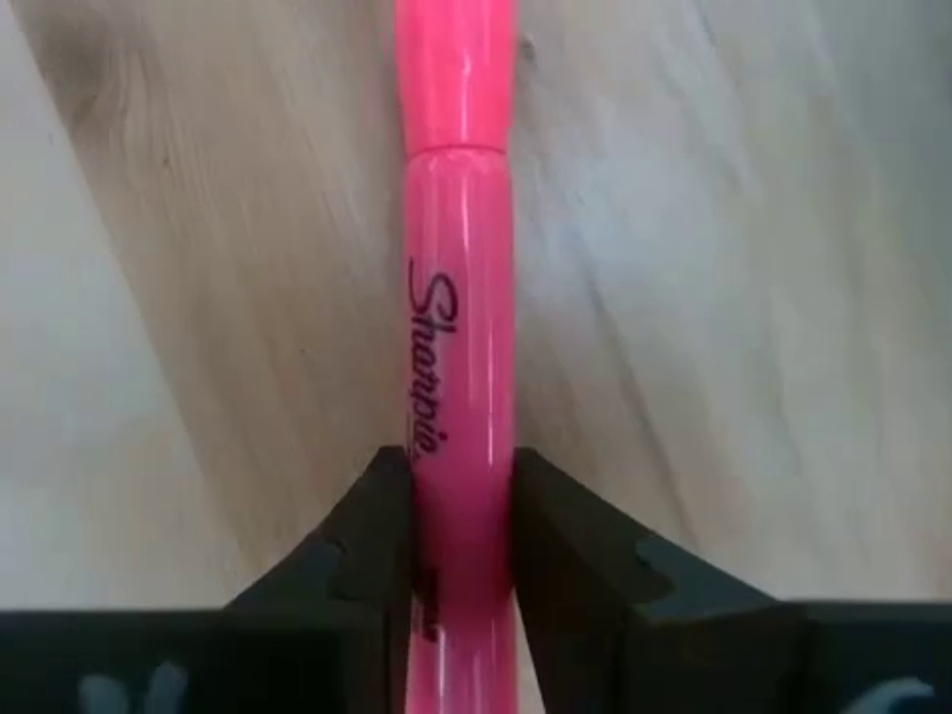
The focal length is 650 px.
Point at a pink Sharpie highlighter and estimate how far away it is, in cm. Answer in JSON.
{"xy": [455, 30], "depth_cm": 8.9}
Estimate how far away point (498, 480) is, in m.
0.092
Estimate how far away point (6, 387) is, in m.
0.114
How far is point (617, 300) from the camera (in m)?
0.111
